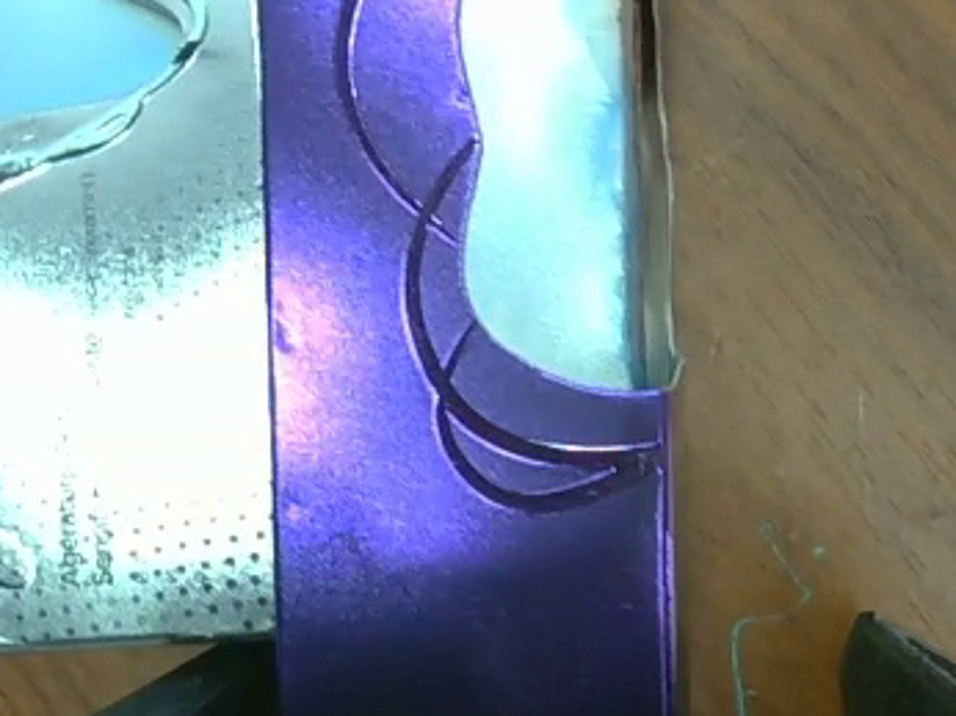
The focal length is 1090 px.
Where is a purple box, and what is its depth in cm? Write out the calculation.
Location: (465, 125)
Edges: (277, 395), (672, 383)
Span in pixels = √((672 − 277)² + (395 − 383)²) = 395 px
Actual span ≈ 4.0 cm
Distance from the camera = focal length × actual span ÷ span in pixels = 1090 × 4.0 ÷ 395 = 11.0 cm
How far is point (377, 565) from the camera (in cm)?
10.9
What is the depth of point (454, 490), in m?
0.108
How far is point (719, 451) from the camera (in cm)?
15.3
